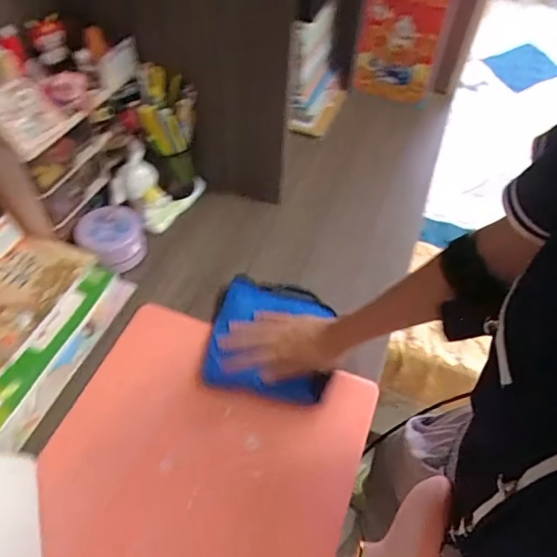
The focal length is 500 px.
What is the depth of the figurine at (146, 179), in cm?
73.6
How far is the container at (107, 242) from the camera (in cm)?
69.7
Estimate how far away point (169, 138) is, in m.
0.687
